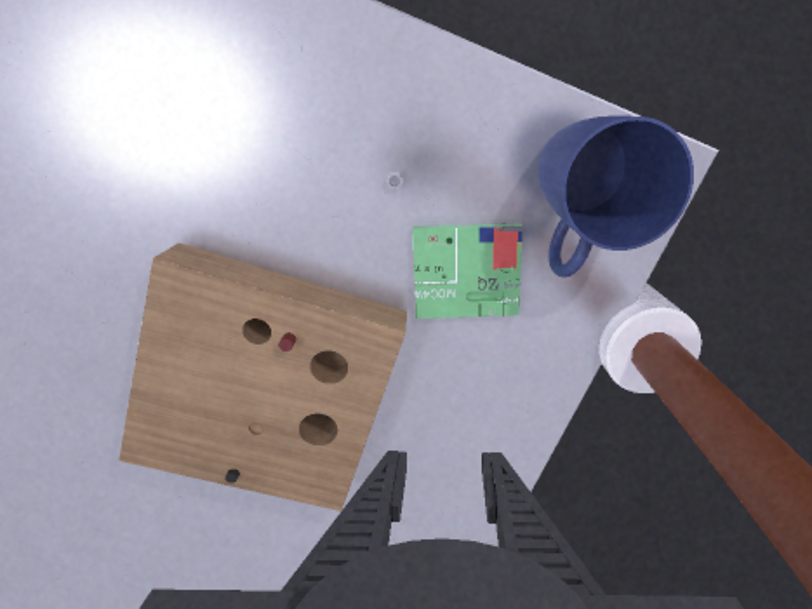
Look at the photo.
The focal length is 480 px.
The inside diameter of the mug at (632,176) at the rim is 0.08 m.
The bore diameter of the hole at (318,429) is 0.03 m.
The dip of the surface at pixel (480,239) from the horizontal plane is 0°.
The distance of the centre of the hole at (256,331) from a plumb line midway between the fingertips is 0.16 m.
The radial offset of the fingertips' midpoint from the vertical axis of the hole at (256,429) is 0.23 m.
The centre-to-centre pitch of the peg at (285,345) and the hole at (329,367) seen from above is 0.04 m.
